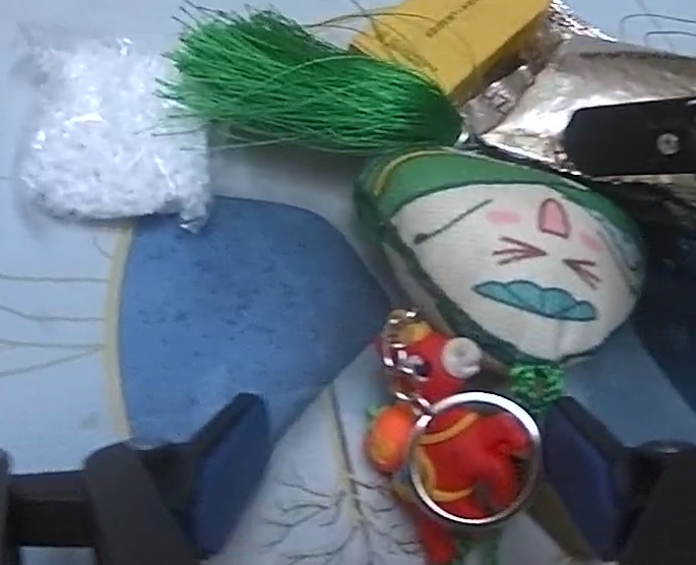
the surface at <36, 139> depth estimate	7 in.
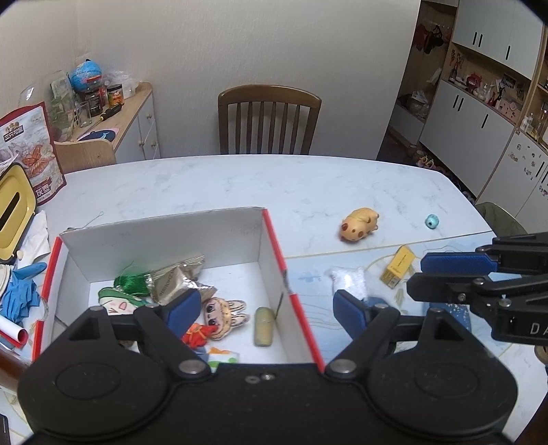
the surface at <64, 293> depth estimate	9 in.
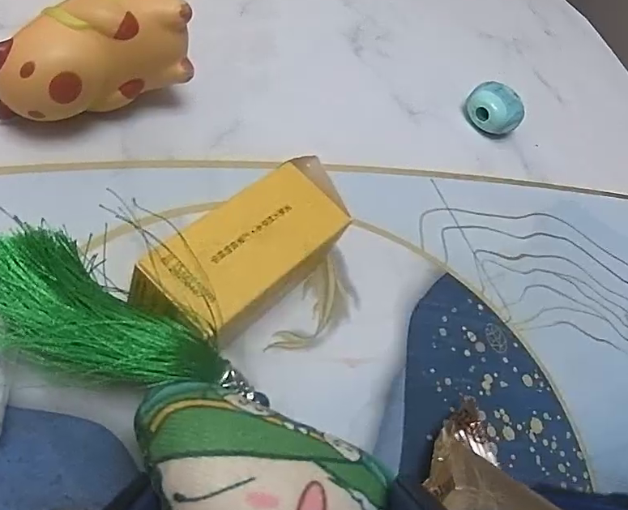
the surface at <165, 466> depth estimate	5 in.
